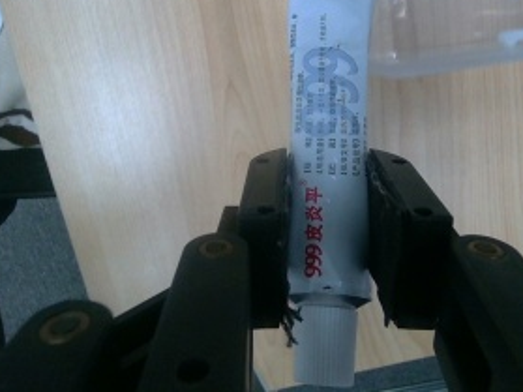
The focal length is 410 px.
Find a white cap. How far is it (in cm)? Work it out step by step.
Location: (327, 329)
Endpoints: (297, 344), (355, 347)
Size in pixels = sqrt((355 - 297)^2 + (347 - 344)^2) = 58 px
Actual size: about 1.4 cm
Depth = focal length * actual size / size in pixels = 410 * 1.4 / 58 = 9.9 cm
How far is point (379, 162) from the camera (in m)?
0.098
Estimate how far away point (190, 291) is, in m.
0.061
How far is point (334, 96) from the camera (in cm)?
10.1
